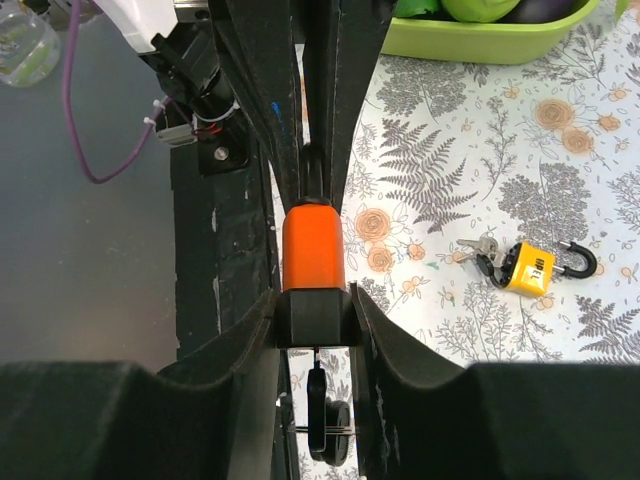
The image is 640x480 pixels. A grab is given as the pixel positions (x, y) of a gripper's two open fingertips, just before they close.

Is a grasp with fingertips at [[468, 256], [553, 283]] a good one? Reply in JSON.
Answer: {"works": true}

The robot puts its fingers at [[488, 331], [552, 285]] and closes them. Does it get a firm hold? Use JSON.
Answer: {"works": false, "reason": "slips"}

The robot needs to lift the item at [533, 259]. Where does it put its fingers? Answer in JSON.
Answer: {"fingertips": [[500, 300], [519, 237]]}

